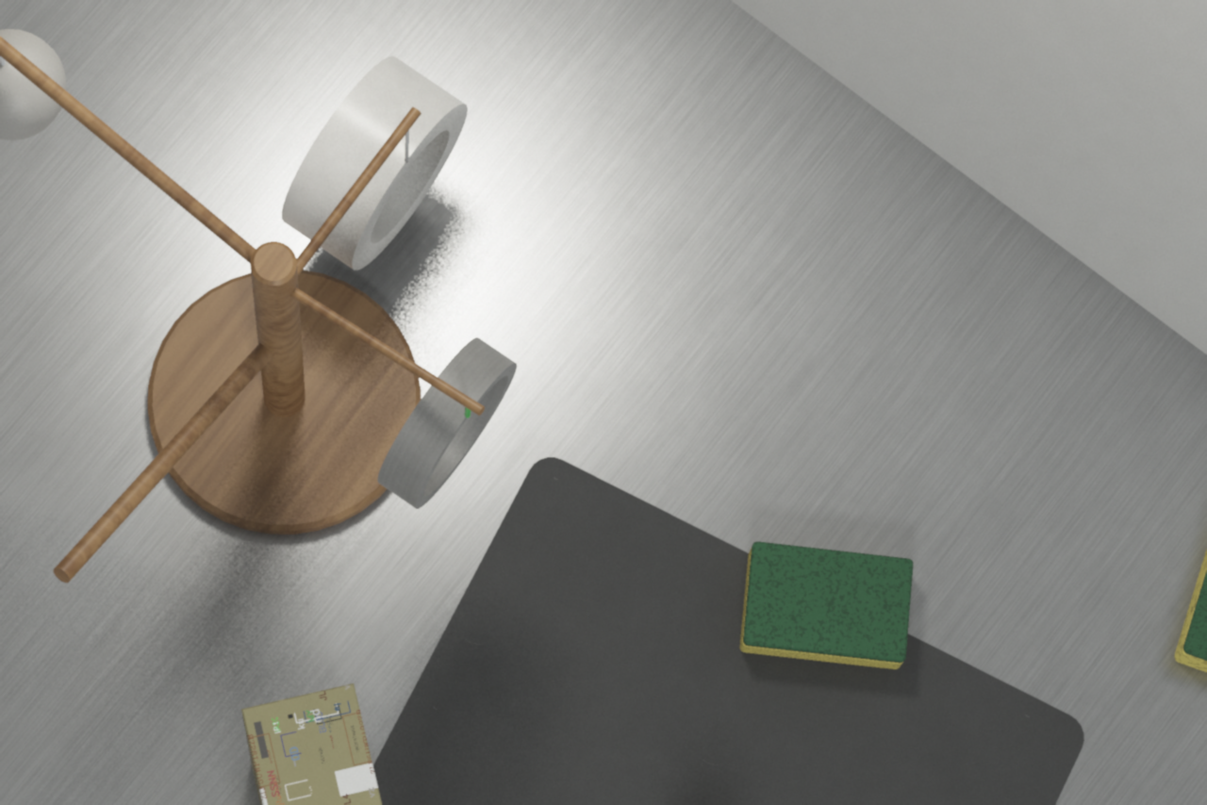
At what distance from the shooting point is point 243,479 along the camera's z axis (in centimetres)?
207.6

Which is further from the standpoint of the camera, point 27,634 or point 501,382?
point 27,634

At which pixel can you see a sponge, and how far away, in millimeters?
[826,605], 2066 millimeters

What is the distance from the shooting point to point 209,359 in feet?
6.870

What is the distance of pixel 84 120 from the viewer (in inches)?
72.06

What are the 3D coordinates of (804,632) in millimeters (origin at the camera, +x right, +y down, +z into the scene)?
(113, 130, 2061)

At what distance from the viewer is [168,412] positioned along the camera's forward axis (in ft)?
6.838

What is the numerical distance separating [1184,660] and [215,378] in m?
0.575

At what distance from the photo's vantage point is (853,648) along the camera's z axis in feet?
6.760

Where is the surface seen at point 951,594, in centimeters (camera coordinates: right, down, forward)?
(20.0, 11.0, 209.9)

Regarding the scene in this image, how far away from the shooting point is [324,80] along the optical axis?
2.158 metres

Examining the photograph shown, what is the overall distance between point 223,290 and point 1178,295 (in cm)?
54.8

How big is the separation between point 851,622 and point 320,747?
0.340 metres

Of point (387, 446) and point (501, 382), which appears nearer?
point (501, 382)

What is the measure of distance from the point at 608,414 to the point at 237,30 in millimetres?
319

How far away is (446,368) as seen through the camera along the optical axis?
187.0 cm

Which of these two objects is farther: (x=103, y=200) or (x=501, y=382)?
(x=103, y=200)

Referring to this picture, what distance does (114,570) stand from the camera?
207.2cm
